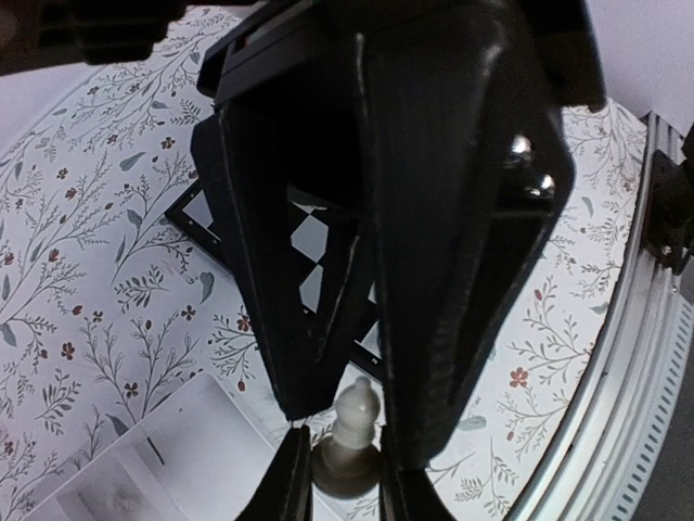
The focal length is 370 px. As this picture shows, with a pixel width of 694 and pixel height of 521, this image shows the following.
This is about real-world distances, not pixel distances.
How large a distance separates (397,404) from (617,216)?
0.426 metres

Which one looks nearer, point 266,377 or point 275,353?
point 275,353

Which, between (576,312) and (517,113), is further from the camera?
(576,312)

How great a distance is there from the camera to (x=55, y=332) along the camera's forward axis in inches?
10.58

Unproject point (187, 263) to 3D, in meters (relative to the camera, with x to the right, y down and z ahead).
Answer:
(-0.137, 0.006, 0.304)

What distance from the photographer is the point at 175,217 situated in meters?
0.304

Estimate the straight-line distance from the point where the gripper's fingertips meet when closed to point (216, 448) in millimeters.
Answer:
201

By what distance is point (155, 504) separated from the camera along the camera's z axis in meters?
0.217

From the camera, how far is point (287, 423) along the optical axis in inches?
10.07

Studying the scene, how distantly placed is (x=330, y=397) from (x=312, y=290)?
18.9cm

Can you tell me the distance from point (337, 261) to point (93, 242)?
1.027 feet

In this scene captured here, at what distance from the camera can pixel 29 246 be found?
30.1 centimetres

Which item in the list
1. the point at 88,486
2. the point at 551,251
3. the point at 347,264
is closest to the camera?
the point at 347,264

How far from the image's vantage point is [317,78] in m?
0.063

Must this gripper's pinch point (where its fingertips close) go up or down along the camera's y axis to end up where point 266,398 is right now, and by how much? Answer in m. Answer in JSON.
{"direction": "down", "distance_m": 0.057}

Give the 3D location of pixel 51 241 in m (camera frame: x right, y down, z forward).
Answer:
(-0.307, -0.015, 0.305)

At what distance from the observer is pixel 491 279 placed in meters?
0.075

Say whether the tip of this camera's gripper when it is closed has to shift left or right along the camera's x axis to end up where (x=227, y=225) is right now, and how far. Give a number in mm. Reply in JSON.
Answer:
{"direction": "left", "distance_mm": 27}

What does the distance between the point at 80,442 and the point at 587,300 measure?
0.480 meters

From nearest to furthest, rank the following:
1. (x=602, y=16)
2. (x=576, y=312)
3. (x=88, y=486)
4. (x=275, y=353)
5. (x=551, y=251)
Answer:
(x=275, y=353), (x=88, y=486), (x=576, y=312), (x=551, y=251), (x=602, y=16)

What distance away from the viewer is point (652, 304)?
305 mm

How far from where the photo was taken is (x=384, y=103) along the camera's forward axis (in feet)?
0.161

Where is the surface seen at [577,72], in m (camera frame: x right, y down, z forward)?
(0.051, -0.040, 0.064)

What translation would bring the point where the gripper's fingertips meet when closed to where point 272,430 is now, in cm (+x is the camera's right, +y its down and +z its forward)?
(-5.4, 7.9, 15.9)

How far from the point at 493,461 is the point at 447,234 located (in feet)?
0.915

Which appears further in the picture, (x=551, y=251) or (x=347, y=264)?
(x=551, y=251)

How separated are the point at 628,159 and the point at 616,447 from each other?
0.367m
